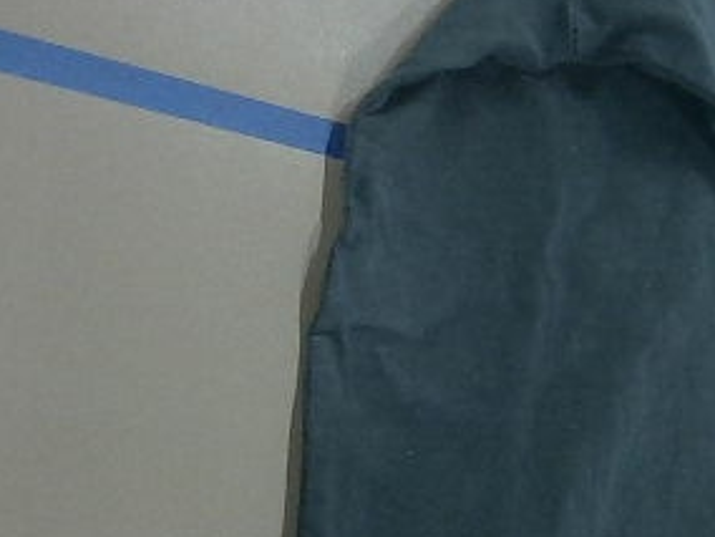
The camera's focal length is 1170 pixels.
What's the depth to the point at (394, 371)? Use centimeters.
31.1 centimetres
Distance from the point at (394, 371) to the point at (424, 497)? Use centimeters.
3.4 centimetres
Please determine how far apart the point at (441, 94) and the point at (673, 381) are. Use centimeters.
11.5 centimetres
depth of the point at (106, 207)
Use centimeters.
28.2 centimetres
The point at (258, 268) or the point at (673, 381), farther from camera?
the point at (673, 381)
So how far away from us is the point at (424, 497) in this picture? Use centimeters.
30.7 centimetres
